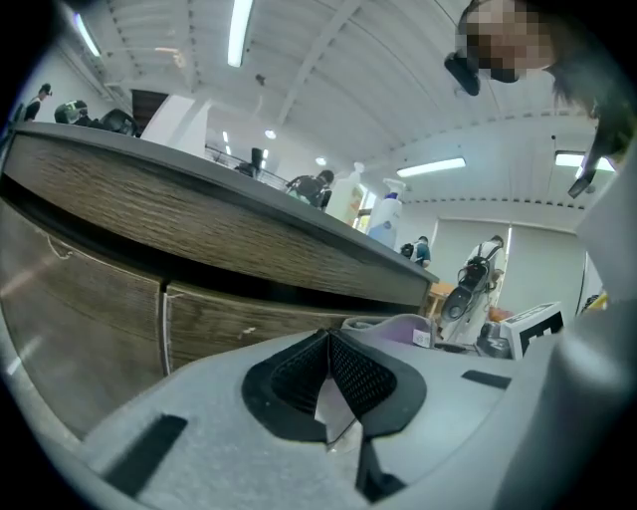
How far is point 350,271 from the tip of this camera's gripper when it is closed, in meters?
0.06

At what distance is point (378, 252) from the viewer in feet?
0.52

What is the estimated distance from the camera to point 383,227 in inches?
10.87

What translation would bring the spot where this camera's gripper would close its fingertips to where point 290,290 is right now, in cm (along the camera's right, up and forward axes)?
(-3.8, 2.1, 2.4)

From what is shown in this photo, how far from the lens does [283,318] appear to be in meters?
0.13

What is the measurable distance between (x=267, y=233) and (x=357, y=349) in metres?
0.10

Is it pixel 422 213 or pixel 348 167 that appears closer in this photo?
pixel 348 167

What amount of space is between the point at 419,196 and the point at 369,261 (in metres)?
4.23

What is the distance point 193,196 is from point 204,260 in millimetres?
44

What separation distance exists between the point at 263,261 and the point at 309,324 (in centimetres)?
8.2

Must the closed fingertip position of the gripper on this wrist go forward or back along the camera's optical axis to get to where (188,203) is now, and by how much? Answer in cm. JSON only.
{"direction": "back", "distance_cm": 3.2}

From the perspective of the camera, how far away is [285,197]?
102 millimetres

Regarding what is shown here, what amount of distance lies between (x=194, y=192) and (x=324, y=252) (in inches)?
4.38

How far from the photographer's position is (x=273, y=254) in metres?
0.11

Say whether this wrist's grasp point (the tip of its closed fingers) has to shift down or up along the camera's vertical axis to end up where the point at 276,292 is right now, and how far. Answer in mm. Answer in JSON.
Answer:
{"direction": "up", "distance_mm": 20}

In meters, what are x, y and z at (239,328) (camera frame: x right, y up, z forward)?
(-0.073, -0.064, 0.114)

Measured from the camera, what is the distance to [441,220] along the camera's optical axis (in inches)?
124.38

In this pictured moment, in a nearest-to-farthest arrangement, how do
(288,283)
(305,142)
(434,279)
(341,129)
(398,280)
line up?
(288,283) → (398,280) → (434,279) → (341,129) → (305,142)

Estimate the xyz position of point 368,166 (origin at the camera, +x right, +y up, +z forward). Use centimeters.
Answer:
(91.6, 179.2, 272.9)

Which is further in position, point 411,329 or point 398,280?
point 398,280

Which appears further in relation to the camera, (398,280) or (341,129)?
(341,129)

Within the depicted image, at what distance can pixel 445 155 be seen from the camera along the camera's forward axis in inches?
68.31

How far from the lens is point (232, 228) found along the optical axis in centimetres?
9.6

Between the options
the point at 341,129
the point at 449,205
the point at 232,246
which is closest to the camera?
the point at 232,246

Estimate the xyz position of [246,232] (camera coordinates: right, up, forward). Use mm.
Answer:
(-55, 16, 101)

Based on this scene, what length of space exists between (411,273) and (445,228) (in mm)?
4051

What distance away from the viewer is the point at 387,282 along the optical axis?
0.620 feet
